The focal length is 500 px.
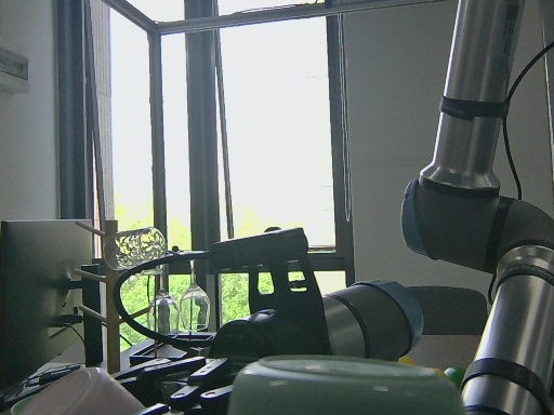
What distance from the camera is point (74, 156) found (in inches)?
124.85

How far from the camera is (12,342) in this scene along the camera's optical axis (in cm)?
100.1

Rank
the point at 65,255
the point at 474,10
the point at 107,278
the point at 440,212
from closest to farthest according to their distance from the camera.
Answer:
the point at 474,10
the point at 440,212
the point at 107,278
the point at 65,255

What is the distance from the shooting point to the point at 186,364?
355 millimetres

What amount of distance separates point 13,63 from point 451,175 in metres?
2.624

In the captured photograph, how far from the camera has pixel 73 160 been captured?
3.161 metres

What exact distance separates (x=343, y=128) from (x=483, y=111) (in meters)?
2.042

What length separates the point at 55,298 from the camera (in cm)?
120.0

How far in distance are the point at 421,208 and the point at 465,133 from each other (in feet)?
0.406

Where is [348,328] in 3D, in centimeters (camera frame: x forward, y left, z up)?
(41.1, -5.9, -9.8)

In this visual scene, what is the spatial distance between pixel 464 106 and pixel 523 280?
9.32 inches

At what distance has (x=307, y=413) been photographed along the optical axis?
11.2 centimetres

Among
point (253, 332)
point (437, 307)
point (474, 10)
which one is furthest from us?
point (437, 307)

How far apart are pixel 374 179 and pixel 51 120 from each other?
1.972 metres

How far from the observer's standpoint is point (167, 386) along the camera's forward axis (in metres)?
0.329

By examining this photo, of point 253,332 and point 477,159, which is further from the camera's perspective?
point 477,159

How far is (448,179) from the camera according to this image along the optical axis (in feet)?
2.265

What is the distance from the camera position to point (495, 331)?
50.6 centimetres

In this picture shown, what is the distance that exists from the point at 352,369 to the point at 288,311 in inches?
10.70

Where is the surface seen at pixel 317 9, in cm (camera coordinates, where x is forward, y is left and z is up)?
(140.7, -11.5, 56.4)

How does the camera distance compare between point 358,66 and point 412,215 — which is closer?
point 412,215

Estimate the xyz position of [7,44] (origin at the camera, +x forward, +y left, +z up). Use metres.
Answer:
(2.592, 1.380, 0.834)

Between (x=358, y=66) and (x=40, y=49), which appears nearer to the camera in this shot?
(x=358, y=66)
